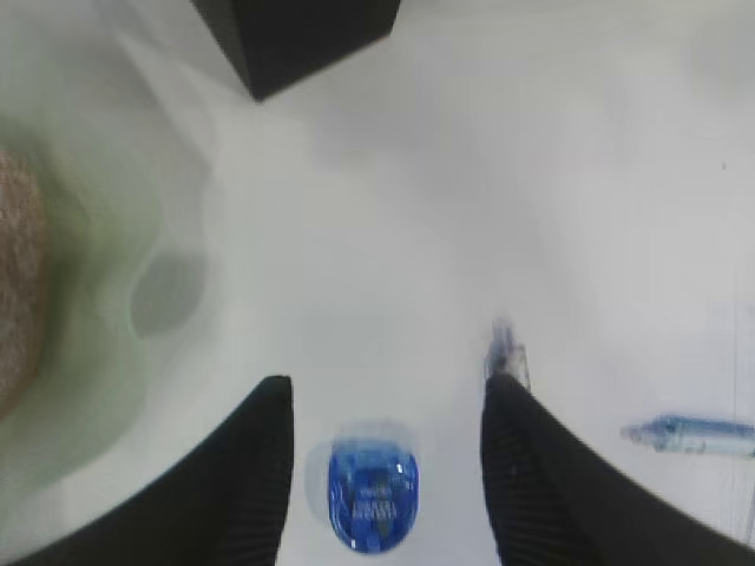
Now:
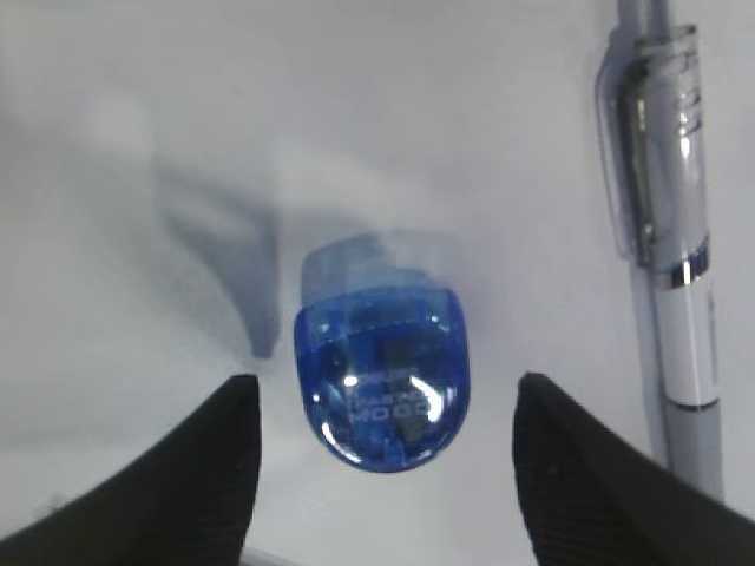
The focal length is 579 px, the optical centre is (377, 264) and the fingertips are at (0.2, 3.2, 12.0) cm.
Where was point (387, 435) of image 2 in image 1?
[371, 529]
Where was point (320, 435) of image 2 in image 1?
[334, 525]
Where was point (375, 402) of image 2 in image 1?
[367, 506]
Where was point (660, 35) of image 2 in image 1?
[510, 348]
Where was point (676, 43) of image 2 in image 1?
[516, 352]
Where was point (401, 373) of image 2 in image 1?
[382, 490]
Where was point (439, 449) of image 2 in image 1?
[397, 544]
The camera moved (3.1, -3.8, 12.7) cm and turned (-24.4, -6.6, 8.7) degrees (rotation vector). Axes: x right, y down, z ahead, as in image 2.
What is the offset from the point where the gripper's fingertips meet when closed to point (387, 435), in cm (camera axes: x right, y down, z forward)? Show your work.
Same point in image 1: (371, 529)
Lens distortion: small
Without the rotation = (371, 529) rotated by (24.4, 6.6, -8.7) degrees = (455, 261)
Disparity in y = 261 - 435 = -174 px
Pixels from centre = 261 - 264 = -3 px
Depth = (focal length · move down - pixels from centre · move ahead) / disparity = (579 · (-3.8) - (-3) · 12.7) / (-174) = (-2200.2 - (-38.1)) / (-174) = -2162.1 / (-174) = 12.4 cm
Right of the camera = (x - centre x) · depth / focal length = (387 - 377) · 12.4 / 579 = 0.2 cm
Down from the camera = (y - centre y) · depth / focal length = (435 - 264) · 12.4 / 579 = 3.7 cm
From the fingertips = (right, down, depth) - fingertips = (0.2, 3.7, 12.4) - (0.2, 3.2, 12.0) = (0.0, 0.5, 0.4) cm
Would closing now pinch that exact spot? yes
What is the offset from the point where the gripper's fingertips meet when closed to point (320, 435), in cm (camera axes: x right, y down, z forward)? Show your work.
Same point in image 1: (334, 525)
Lens distortion: small
Without the rotation = (334, 525) rotated by (24.4, 6.6, -8.7) degrees = (421, 262)
Disparity in y = 262 - 435 = -173 px
Pixels from centre = 262 - 264 = -2 px
Depth = (focal length · move down - pixels from centre · move ahead) / disparity = (579 · (-3.8) - (-2) · 12.7) / (-173) = (-2200.2 - (-25.4)) / (-173) = -2174.8 / (-173) = 12.6 cm
Right of the camera = (x - centre x) · depth / focal length = (320 - 377) · 12.6 / 579 = -1.2 cm
Down from the camera = (y - centre y) · depth / focal length = (435 - 264) · 12.6 / 579 = 3.7 cm
From the fingertips = (right, down, depth) - fingertips = (-1.2, 3.7, 12.6) - (0.2, 3.2, 12.0) = (-1.4, 0.5, 0.6) cm
Would closing now pinch that exact spot? yes
